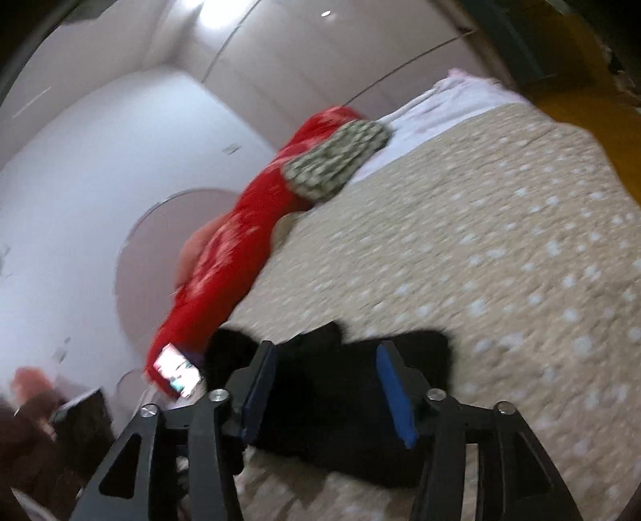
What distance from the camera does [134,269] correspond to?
50.26 inches

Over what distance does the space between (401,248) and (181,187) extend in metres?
1.918

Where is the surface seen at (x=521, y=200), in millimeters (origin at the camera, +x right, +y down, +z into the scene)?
(221, -93, 197)

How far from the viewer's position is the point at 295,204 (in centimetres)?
81.0

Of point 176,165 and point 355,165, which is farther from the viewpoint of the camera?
point 176,165

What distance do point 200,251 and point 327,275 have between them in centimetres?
91.5

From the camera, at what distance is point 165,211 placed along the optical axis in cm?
146.1

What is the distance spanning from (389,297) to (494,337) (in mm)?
138

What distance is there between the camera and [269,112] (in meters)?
1.966

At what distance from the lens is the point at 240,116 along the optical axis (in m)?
2.059

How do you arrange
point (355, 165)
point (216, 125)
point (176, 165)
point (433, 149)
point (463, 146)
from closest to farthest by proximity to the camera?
point (463, 146) → point (433, 149) → point (355, 165) → point (176, 165) → point (216, 125)

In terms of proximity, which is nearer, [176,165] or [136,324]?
[136,324]

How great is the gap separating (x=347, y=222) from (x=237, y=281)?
37.8 centimetres

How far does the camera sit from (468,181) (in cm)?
29.1

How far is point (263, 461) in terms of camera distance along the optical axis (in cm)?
23.1

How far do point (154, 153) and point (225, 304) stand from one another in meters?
1.768

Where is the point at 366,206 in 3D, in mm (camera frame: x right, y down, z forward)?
(88, -157, 476)

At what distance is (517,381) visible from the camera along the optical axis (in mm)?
119

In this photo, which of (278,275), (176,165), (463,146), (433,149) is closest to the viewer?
(463,146)

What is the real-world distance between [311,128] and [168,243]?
1.184 meters

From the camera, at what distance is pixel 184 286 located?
124.9 centimetres

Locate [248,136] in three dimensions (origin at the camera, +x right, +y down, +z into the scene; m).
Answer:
(-0.755, -1.497, 2.102)

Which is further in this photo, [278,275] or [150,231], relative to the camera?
[150,231]
